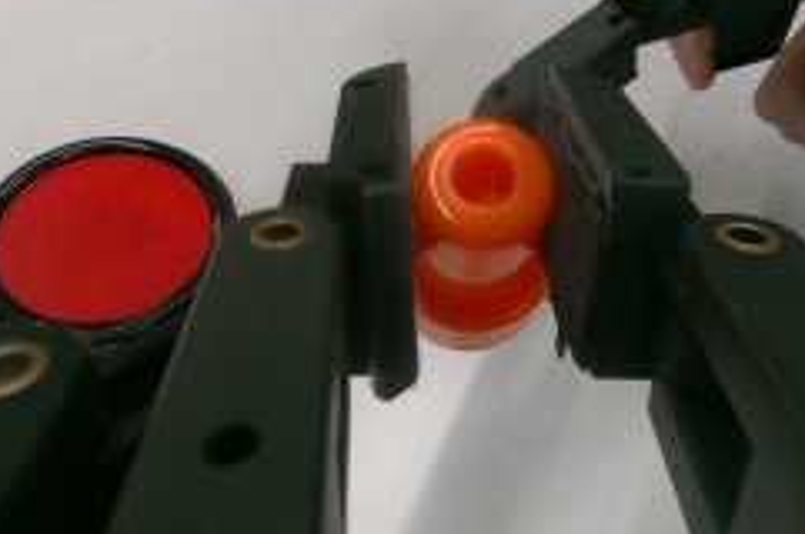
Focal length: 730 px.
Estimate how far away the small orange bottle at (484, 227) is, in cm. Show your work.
Actual size ≈ 3.6 cm
Edge pixels: (484, 121), (484, 345)
Size in the image = 345 - 121 = 224 px
Distance = focal length · actual size / size in the image = 730 · 3.6 / 224 = 11.7 cm
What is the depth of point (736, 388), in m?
0.066
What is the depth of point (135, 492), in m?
0.050
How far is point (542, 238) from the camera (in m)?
0.107
